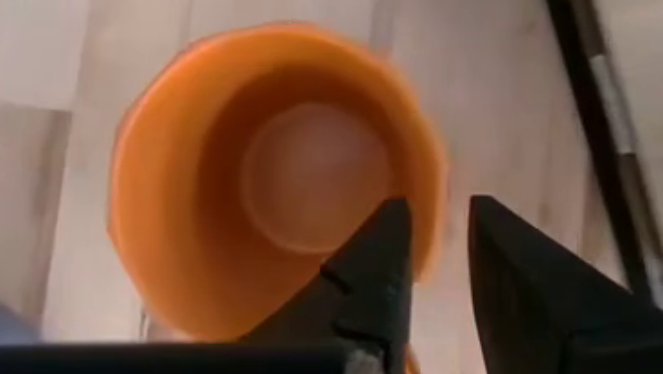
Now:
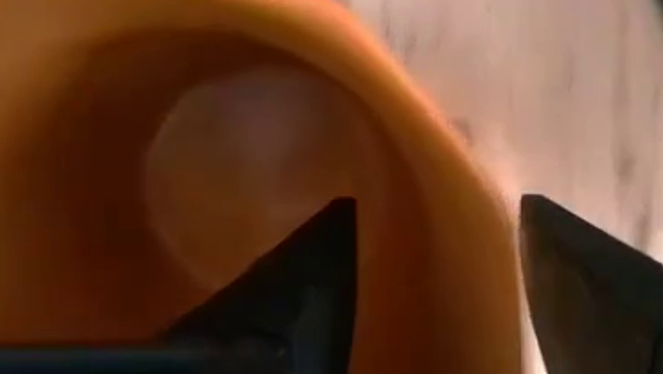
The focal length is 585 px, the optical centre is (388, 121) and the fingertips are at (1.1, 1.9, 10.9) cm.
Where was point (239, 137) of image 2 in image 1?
[312, 151]
